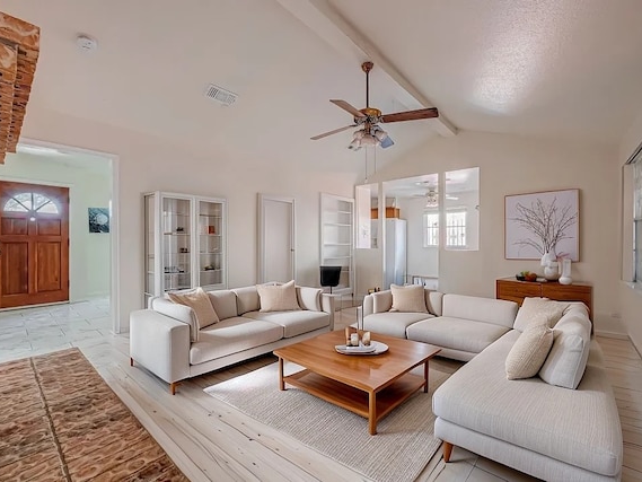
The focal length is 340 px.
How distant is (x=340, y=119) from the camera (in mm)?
5096

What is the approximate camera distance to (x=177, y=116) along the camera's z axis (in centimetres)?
428

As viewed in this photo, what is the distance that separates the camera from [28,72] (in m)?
0.97

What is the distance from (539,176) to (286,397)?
4733 mm

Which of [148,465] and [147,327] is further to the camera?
[147,327]

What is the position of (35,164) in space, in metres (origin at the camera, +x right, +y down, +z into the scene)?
(-5.24, -1.41, 6.19)

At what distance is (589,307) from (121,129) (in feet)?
21.1

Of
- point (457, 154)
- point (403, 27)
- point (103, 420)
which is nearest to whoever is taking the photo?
point (103, 420)

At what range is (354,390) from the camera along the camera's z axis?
261 cm

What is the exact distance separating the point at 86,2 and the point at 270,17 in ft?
4.80

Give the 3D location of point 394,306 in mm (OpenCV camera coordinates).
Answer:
(910, 816, 4224)

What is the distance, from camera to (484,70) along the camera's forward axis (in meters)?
3.24

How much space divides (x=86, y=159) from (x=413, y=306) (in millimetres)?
6078

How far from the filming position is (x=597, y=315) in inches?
181

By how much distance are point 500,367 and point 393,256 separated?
5481mm

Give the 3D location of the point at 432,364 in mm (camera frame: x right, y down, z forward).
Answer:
(1137, 1255, 3461)

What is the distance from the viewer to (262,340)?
336cm

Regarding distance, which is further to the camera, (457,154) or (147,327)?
(457,154)

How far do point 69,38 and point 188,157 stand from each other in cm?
217

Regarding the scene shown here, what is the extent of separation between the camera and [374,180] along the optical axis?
712 cm

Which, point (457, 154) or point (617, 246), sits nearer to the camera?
point (617, 246)

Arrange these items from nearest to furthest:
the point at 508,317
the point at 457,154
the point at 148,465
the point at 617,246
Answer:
the point at 148,465
the point at 508,317
the point at 617,246
the point at 457,154

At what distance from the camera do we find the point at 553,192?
16.0ft
